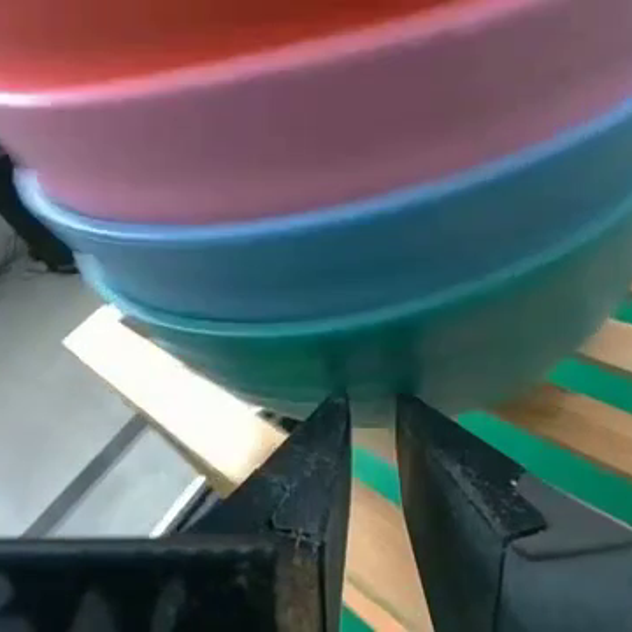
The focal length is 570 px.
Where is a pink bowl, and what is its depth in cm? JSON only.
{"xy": [315, 123], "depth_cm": 6.6}
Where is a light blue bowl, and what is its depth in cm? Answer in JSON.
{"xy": [343, 260], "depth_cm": 7.7}
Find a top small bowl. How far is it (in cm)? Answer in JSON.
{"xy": [132, 44], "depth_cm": 6.6}
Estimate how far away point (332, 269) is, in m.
0.079
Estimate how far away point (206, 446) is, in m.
0.182
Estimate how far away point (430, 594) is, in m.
0.085
